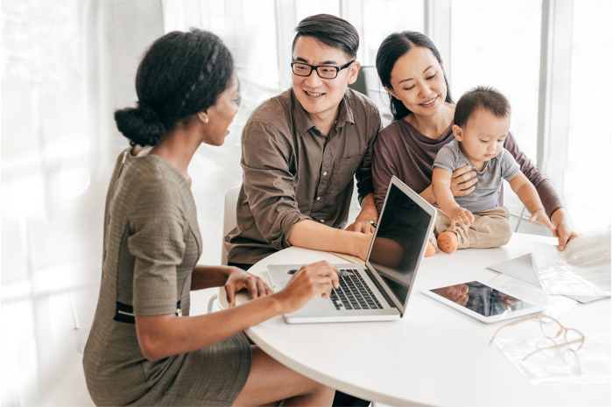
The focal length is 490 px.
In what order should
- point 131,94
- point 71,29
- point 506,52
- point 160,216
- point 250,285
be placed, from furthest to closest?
1. point 131,94
2. point 506,52
3. point 71,29
4. point 250,285
5. point 160,216

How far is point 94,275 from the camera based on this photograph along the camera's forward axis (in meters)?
2.72

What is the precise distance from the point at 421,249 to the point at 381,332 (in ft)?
0.63

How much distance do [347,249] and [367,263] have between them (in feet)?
0.40

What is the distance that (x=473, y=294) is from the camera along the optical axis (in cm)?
118

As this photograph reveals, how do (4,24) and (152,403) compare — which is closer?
(152,403)

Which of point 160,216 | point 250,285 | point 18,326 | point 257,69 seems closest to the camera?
point 160,216

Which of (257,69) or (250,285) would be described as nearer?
(250,285)

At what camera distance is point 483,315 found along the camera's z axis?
3.52ft

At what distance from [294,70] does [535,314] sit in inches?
44.4

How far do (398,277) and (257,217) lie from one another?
671 mm

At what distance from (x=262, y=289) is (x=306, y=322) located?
0.20 meters

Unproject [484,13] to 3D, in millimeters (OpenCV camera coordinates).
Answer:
(1278, -1362, 3539)

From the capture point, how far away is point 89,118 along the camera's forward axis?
285 centimetres

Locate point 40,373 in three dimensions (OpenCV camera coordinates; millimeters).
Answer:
(-1082, 692, 2010)

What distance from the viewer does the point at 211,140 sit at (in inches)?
47.6

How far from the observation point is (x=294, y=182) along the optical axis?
1.85 meters

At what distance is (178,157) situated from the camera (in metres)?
1.14

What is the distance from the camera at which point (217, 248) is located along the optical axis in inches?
142

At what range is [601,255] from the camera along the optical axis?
131cm

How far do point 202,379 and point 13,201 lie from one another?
4.11ft

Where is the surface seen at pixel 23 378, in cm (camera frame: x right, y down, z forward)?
(-109, 67, 189)

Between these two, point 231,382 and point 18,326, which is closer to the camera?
point 231,382
